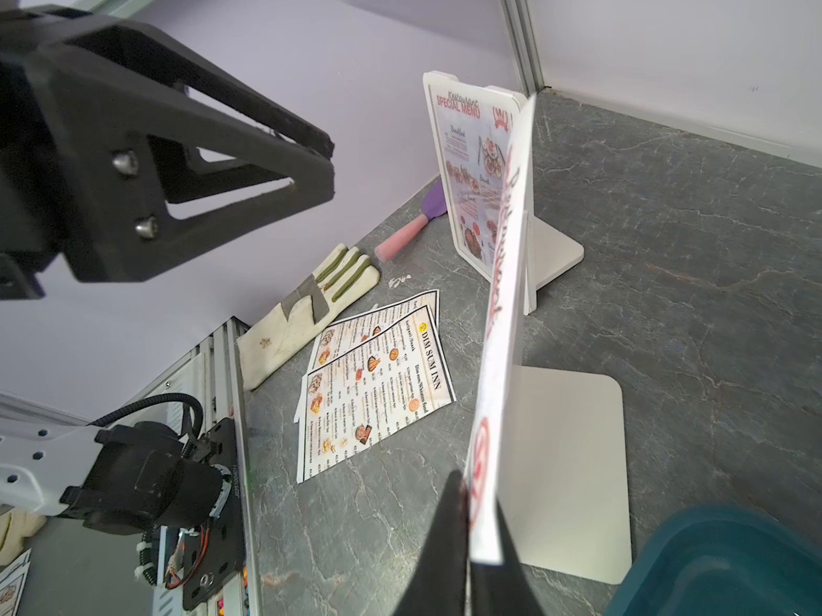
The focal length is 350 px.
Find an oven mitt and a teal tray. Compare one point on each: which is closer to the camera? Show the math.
Oven mitt: pixel (343, 276), depth ≈ 57.0 cm
Teal tray: pixel (721, 562), depth ≈ 23.7 cm
Comparison: 23.7 < 57.0
Answer: teal tray
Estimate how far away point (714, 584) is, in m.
0.233
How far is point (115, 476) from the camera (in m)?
0.325
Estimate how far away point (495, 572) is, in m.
0.061
